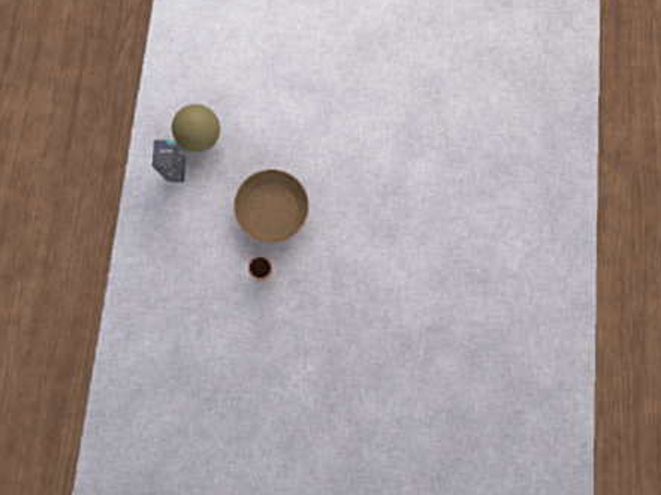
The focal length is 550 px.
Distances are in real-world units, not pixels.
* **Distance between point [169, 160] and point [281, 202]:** 17.7cm
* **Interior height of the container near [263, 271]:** 5.1cm
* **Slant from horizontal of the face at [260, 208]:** 0°
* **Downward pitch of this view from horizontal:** 82°
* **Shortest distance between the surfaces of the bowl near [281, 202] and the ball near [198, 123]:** 6.9cm
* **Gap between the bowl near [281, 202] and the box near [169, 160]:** 8.3cm
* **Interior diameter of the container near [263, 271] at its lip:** 2.8cm
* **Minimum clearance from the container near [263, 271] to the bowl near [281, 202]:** 2.1cm
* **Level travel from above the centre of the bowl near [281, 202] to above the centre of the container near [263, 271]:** 9.1cm
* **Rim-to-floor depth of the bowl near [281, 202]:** 2.4cm
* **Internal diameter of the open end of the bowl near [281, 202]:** 10.3cm
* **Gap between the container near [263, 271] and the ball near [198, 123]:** 17.3cm
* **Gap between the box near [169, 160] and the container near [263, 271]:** 15.8cm
